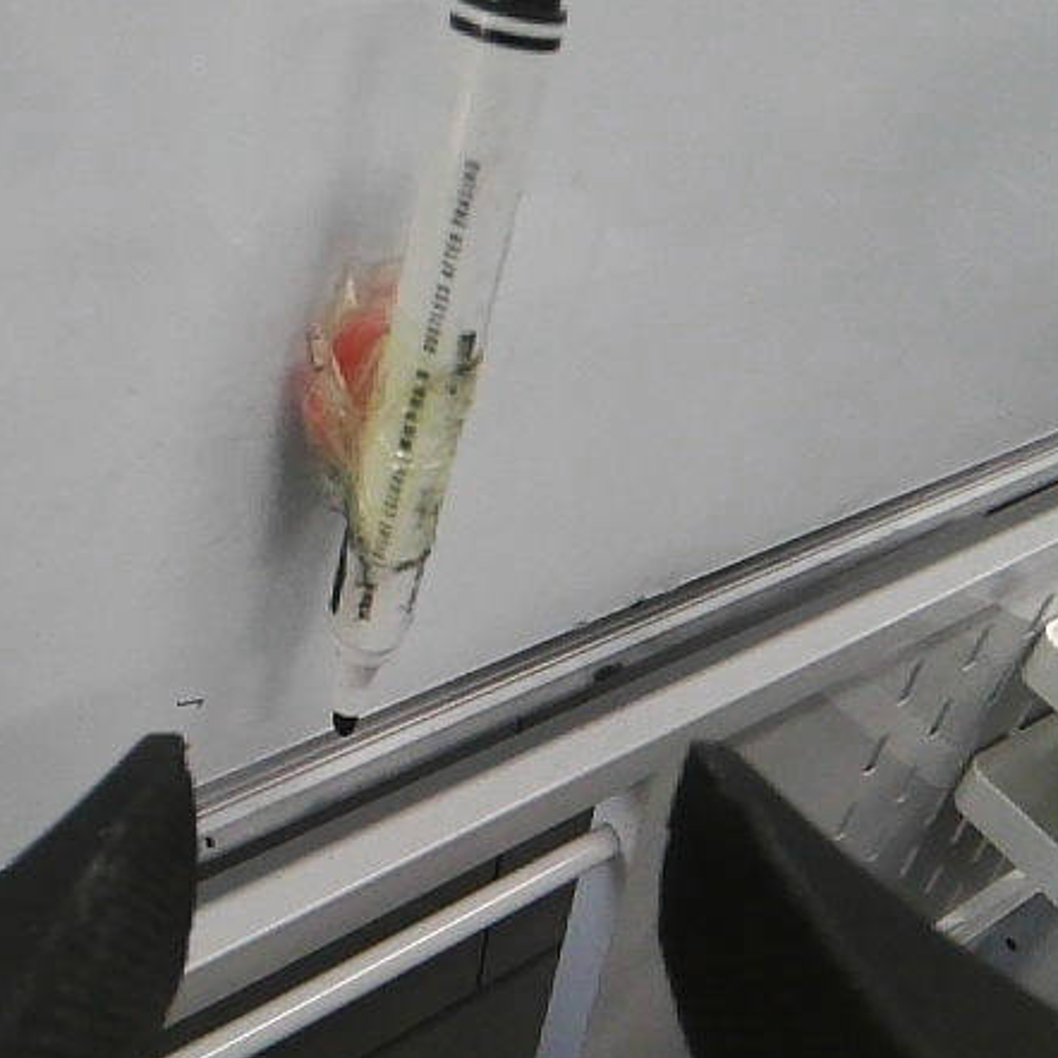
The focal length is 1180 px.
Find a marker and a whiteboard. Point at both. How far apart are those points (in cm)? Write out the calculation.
Marker: pixel (503, 20), depth ≈ 15.2 cm
Whiteboard: pixel (860, 221), depth ≈ 25.5 cm
Offset across the image ≈ 8.2 cm
Depth offset = 25.5 − 15.2 = 10.3 cm
Straight-line distance = √(offset across the image² + depth offset²) = √(8.2² + 10.3²) = 13.2 cm
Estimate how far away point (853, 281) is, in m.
0.265
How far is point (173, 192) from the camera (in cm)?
16.6
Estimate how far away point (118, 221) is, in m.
0.163
